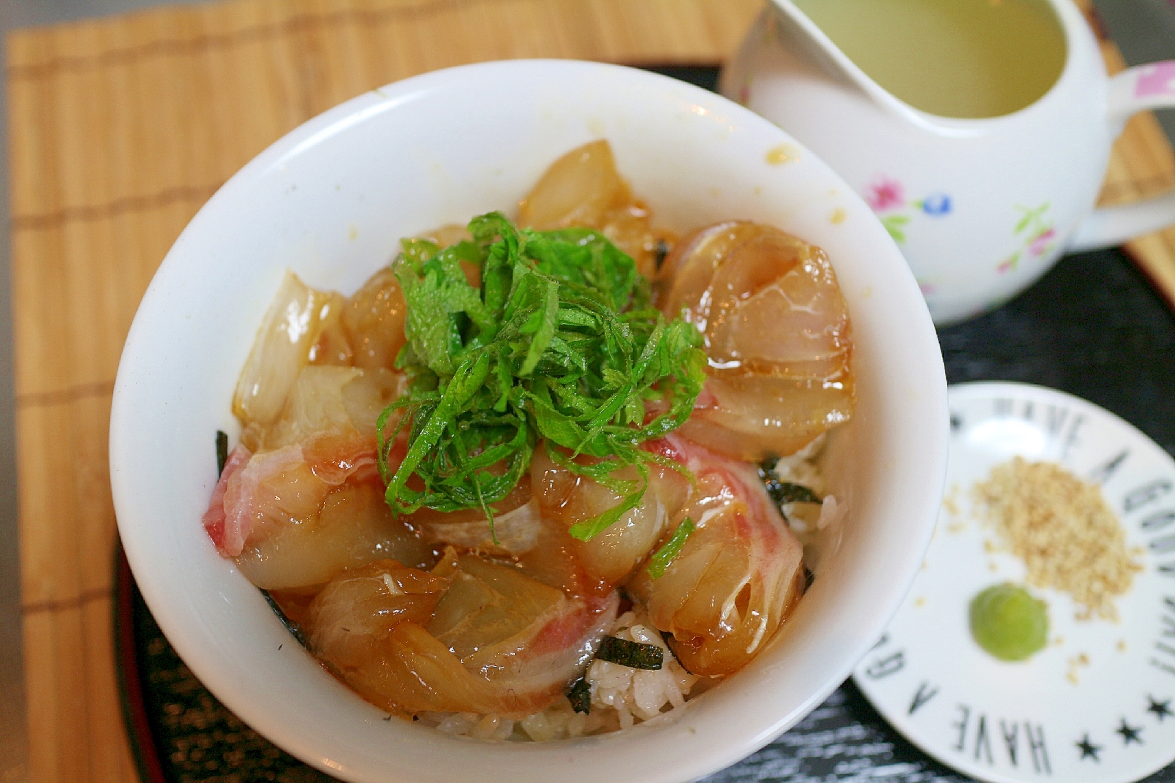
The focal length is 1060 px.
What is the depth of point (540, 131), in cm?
19.8
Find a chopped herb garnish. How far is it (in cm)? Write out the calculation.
Position in the image: (531, 368)
Edge pixels: (381, 414), (691, 325)
Size in pixels = √((691 - 381)² + (414 - 325)²) = 323 px
Actual size ≈ 5.2 cm
Distance = focal length × actual size / size in pixels = 1060 × 5.2 / 323 = 17.1 cm
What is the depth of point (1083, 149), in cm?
20.4
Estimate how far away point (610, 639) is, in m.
0.169
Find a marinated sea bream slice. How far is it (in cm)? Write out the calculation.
Position in the image: (456, 638)
Edge pixels: (310, 633), (597, 642)
Size in pixels = √((597 - 310)² + (642 - 633)²) = 287 px
Actual size ≈ 4.4 cm
Distance = focal length × actual size / size in pixels = 1060 × 4.4 / 287 = 16.3 cm
